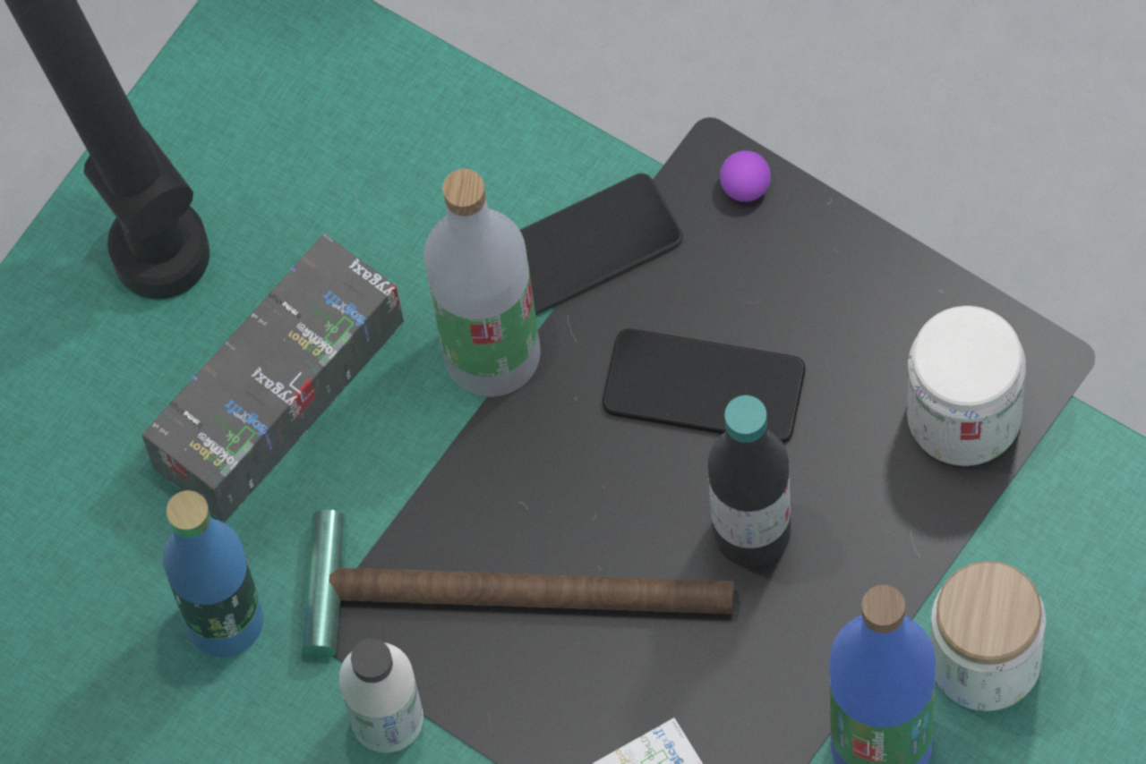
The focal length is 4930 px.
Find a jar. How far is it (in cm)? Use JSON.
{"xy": [965, 386], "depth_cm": 368.4}
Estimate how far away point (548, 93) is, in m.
4.760
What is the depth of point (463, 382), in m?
3.820
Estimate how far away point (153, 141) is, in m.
3.766
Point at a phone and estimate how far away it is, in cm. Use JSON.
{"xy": [598, 240], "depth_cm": 386.9}
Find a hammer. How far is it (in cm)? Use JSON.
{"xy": [476, 589], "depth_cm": 374.2}
